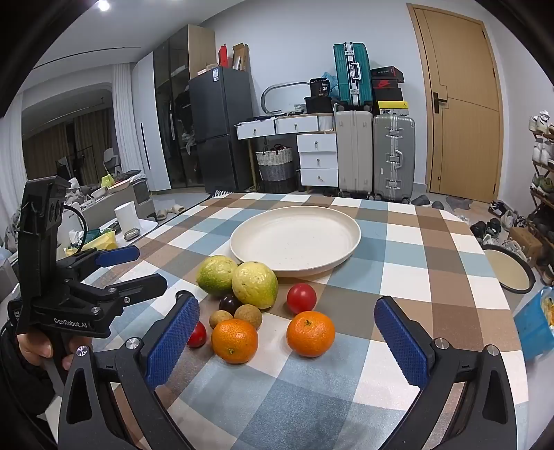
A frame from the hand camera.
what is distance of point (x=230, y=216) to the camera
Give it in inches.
18.5
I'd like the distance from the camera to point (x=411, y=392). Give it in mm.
114
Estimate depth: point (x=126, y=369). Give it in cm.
4.6
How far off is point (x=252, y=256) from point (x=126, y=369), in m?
0.267
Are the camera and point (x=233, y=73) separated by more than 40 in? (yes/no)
yes
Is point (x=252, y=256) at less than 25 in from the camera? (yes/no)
yes
